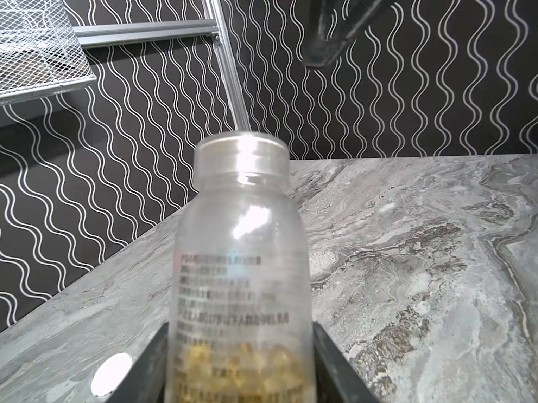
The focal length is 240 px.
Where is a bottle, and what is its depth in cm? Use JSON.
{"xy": [239, 374], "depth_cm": 6.2}
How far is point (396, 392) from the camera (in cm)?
18.6
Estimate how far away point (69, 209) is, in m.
0.49
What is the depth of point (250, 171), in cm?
7.7
